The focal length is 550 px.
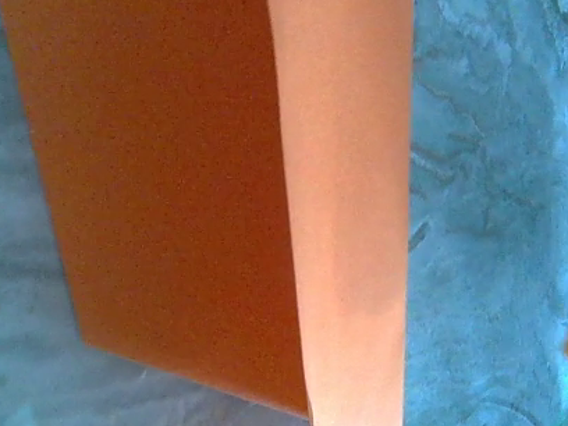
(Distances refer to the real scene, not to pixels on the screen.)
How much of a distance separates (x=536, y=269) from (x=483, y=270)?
6.3 centimetres

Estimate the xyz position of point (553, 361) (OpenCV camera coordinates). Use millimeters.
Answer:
(164, 90, 318)

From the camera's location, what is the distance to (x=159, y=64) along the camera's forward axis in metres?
0.07

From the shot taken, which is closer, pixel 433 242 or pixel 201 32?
pixel 201 32

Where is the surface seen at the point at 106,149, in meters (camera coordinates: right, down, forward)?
(-0.024, -0.008, 0.076)

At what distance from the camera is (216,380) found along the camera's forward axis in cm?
8.0

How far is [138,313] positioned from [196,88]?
0.120ft

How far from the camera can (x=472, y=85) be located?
173 millimetres

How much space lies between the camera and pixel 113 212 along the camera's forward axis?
7.9 cm

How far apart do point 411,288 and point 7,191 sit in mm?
126

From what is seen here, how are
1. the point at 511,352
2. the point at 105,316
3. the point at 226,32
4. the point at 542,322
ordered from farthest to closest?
the point at 542,322 > the point at 511,352 > the point at 105,316 > the point at 226,32

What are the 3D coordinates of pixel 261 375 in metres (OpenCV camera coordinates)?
(-0.003, 0.023, 0.076)

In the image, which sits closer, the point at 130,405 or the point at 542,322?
the point at 130,405

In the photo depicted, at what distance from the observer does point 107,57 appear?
0.07 metres

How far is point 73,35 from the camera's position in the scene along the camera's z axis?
72 mm

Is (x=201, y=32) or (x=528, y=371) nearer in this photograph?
(x=201, y=32)

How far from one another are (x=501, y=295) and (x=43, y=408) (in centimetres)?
19.5

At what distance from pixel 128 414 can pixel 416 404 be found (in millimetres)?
125

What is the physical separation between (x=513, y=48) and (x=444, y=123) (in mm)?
47

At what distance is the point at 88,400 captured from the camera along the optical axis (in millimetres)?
97

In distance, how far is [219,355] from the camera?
0.08 metres

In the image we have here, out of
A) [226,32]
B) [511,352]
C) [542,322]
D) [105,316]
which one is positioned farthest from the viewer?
[542,322]

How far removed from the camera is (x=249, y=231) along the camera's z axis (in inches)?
2.73
